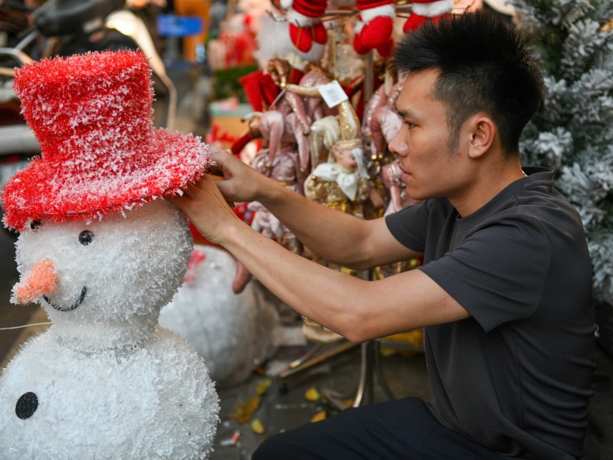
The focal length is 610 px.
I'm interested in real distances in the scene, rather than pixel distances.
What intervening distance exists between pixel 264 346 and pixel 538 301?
1.69 m

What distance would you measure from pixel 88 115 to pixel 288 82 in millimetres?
1219

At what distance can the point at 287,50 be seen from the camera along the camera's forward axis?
7.96 feet

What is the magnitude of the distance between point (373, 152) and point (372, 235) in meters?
0.44

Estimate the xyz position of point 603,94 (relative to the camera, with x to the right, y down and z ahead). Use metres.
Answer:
(1.07, -0.49, 2.24)

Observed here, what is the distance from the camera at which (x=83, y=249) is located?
1291 mm

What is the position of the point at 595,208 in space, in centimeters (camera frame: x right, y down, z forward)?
(106, -8, 228)

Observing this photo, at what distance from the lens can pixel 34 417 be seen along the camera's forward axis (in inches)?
51.6

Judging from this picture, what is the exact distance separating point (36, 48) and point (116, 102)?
363cm

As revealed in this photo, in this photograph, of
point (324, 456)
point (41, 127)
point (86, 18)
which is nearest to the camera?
point (41, 127)

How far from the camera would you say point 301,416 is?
2.54 m

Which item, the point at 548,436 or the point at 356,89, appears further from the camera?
the point at 356,89

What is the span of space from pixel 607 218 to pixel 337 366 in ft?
4.40

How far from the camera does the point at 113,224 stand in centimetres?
131

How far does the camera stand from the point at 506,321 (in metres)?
1.37

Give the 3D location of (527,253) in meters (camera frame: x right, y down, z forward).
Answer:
(0.48, 0.05, 1.35)

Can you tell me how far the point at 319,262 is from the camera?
2.42 metres

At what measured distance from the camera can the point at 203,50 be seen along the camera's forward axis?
9599 mm

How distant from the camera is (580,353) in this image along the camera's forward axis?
4.84 ft

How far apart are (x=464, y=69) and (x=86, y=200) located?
883 mm

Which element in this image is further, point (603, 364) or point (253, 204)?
point (603, 364)

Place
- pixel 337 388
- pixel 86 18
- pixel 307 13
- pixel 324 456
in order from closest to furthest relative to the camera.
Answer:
pixel 324 456
pixel 307 13
pixel 337 388
pixel 86 18

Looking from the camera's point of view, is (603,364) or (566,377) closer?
(566,377)
